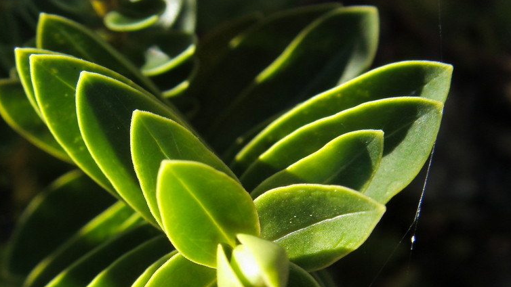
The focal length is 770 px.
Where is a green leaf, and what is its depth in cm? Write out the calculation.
Location: (352, 97)
Endpoints: (236, 156), (447, 65)
Span in pixels = √((447 - 236)² + (156 - 65)²) = 230 px
Physical span ≈ 3.5 cm
Distance = focal length · physical span / span in pixels = 770 · 3.5 / 230 = 11.7 cm
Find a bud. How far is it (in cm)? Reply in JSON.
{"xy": [252, 272], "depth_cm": 10.2}
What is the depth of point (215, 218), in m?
0.109
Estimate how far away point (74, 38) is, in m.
0.127
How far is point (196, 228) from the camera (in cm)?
10.9
